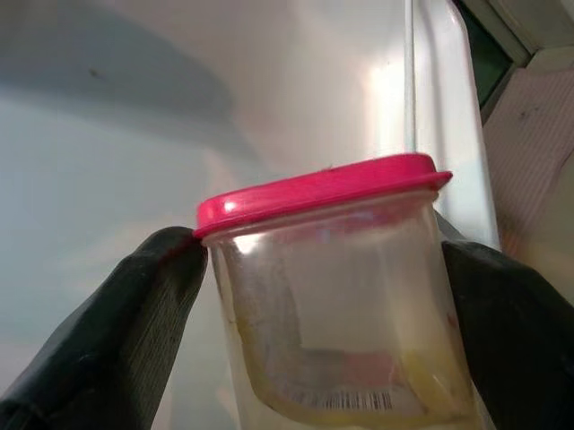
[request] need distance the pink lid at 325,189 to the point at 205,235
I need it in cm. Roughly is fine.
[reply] About 3 cm, straight-line.
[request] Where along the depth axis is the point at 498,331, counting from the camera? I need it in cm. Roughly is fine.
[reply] Roughly 7 cm from the viewpoint.
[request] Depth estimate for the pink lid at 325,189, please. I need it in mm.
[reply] The camera is 76 mm from the pink lid at 325,189.
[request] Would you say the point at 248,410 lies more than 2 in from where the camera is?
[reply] yep
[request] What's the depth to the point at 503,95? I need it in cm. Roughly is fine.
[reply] It's about 88 cm away.
